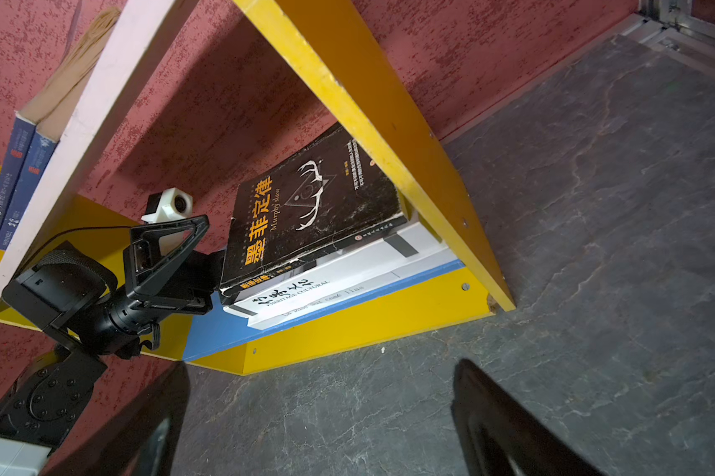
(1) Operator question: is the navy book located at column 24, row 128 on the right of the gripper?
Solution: no
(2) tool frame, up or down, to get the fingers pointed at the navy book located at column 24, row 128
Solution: up
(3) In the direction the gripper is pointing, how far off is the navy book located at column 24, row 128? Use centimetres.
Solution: 9.1
